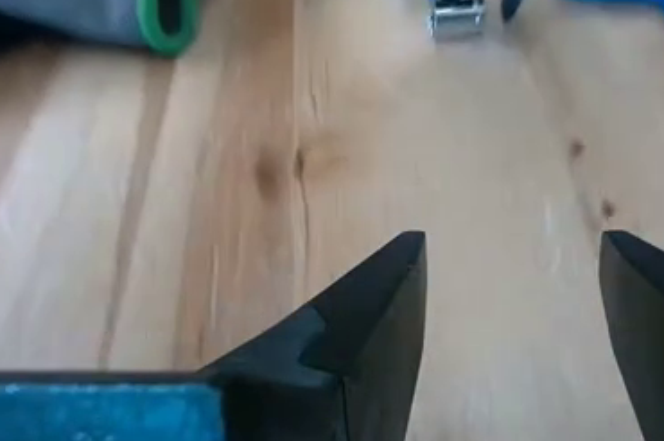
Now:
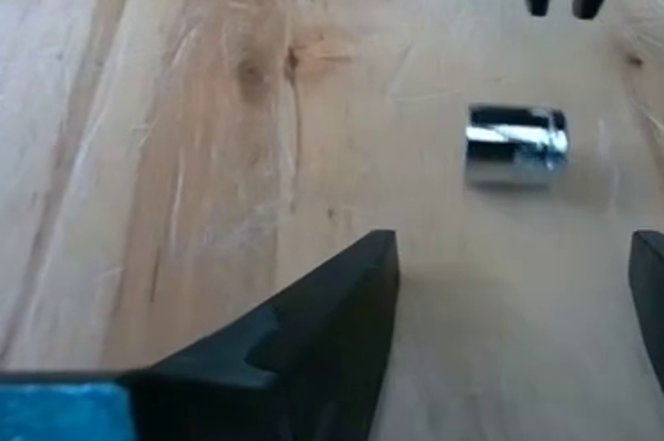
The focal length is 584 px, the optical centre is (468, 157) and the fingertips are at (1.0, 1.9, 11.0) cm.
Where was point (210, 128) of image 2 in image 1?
[237, 220]
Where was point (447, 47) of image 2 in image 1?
[425, 143]
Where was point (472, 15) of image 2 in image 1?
[446, 114]
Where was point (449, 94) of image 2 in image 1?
[427, 185]
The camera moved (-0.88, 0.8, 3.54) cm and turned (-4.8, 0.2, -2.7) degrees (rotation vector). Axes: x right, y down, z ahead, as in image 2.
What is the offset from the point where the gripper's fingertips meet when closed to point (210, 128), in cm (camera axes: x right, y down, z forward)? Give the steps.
In image 1: (237, 220)
Lens distortion: small
Corrected for the turn = (237, 220) rotated by (4.8, -0.2, 2.7) degrees = (234, 160)
Shift in y = 160 - 128 = 32 px
Pixels from centre = 160 - 157 = 3 px
Depth = (focal length * move down - pixels from centre * move ahead) / shift = (584 * 0.8 - 3 * 3.54) / 32 = (467.2 - 10.62) / 32 = 456.58 / 32 = 14.3 cm
Right of the camera = (x - centre x) * depth / focal length = (210 - 468) * 14.3 / 584 = -6.3 cm
Down from the camera = (y - centre y) * depth / focal length = (128 - 157) * 14.3 / 584 = -0.7 cm
From the fingertips = (right, down, depth) - fingertips = (-6.3, -0.7, 14.3) - (1.0, 1.9, 11.0) = (-7.3, -2.6, 3.3) cm
Between the fingers? no
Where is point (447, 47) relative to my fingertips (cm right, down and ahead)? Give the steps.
In image 1: (425, 143)
Lens distortion: small
Corrected for the turn = (425, 143) rotated by (4.8, -0.2, 2.7) degrees = (425, 92)
Shift in y = 92 - 47 = 45 px
Pixels from centre = 92 - 157 = -65 px
Depth = (focal length * move down - pixels from centre * move ahead) / shift = (584 * 0.8 - (-65) * 3.54) / 45 = (467.2 - (-230.1)) / 45 = 697.3 / 45 = 15.5 cm
Right of the camera = (x - centre x) * depth / focal length = (447 - 468) * 15.5 / 584 = -0.6 cm
Down from the camera = (y - centre y) * depth / focal length = (47 - 157) * 15.5 / 584 = -2.9 cm
From the fingertips = (right, down, depth) - fingertips = (-0.6, -2.9, 15.5) - (1.0, 1.9, 11.0) = (-1.6, -4.8, 4.5) cm
Between the fingers? no
